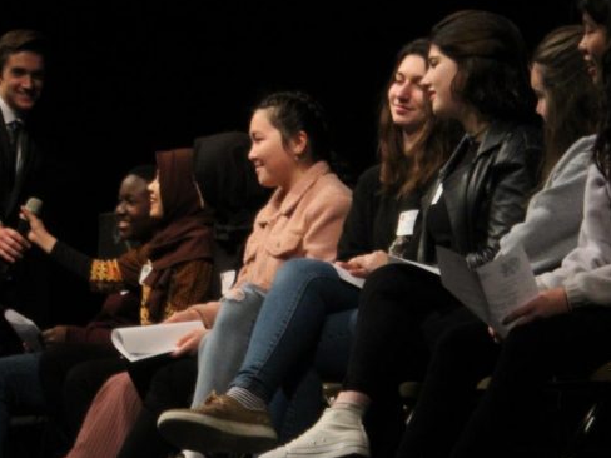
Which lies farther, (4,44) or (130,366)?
(4,44)

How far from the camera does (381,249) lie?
23.3ft

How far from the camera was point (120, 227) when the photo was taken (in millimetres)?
9389

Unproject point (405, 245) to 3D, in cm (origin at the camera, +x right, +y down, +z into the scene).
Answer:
(20, 3, 682)

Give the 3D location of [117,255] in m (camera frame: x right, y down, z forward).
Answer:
(-0.55, 0.08, 9.92)

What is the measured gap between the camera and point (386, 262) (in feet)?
19.6

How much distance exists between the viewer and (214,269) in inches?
328

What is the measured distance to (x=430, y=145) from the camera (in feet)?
23.5

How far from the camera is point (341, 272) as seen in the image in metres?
6.32

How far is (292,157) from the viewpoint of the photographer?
7.67 meters

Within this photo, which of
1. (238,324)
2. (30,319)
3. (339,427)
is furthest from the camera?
(30,319)

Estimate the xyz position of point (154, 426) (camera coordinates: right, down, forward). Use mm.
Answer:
(-313, 409, 7111)

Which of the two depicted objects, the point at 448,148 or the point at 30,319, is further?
the point at 30,319

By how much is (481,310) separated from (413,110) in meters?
2.01

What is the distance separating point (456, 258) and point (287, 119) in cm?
243

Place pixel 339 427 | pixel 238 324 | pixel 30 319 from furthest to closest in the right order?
pixel 30 319 → pixel 238 324 → pixel 339 427

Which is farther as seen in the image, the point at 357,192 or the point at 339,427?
the point at 357,192

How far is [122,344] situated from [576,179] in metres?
1.69

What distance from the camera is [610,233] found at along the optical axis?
18.3 feet

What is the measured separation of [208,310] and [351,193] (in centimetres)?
47

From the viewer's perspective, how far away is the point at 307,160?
7.69 meters

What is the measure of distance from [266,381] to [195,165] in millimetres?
2172

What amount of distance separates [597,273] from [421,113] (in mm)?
2084
